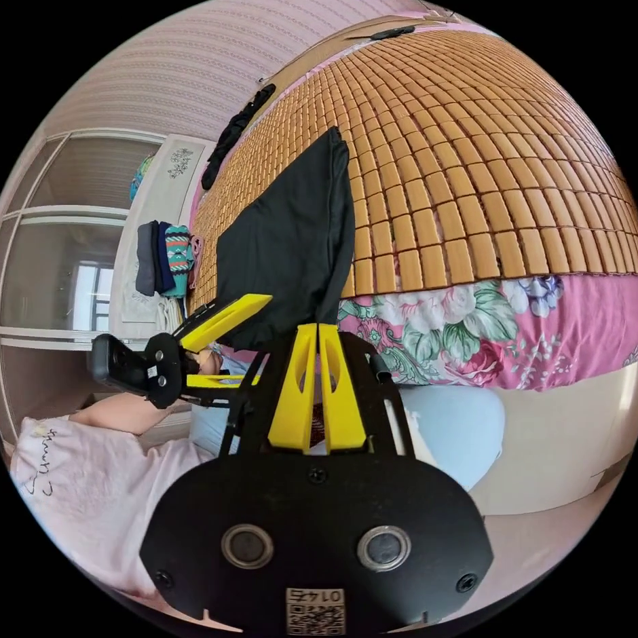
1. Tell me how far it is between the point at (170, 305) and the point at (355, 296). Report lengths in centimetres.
107.6 centimetres
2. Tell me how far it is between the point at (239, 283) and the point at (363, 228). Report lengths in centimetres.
32.7 centimetres
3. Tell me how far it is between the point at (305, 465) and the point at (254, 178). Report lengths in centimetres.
67.1 centimetres
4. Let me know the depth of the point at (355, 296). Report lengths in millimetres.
225 millimetres
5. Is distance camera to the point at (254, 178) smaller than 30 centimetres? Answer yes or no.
no
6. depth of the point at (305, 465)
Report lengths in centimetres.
4.5 centimetres
